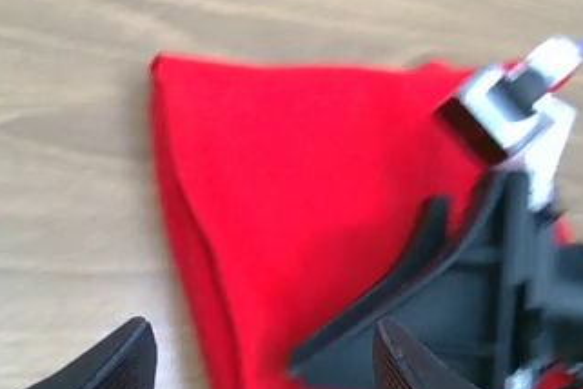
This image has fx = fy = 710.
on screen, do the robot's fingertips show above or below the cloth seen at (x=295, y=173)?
below
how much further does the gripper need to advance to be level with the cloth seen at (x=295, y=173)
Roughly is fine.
0.19 m
